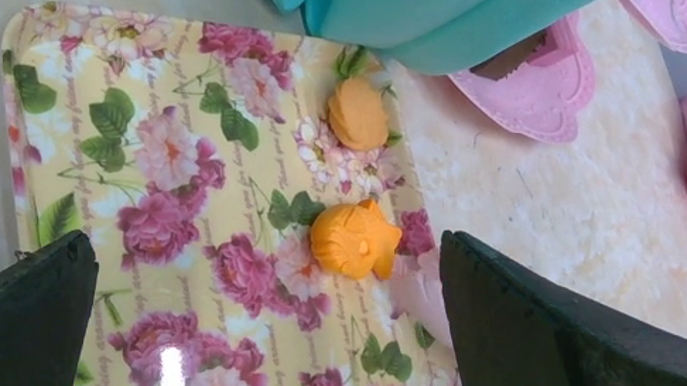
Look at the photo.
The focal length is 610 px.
If the gripper pushed the orange snack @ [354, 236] sideways away from itself, which way would the orange snack slide, right or left, from the camera's view?
A: right
B: left
Answer:
A
Suppose the orange snack is slid to the right in the camera's view while the gripper stays still. Relative to the gripper, is the orange snack moving toward it or away from it?
A: away from it
B: toward it
Answer:
A
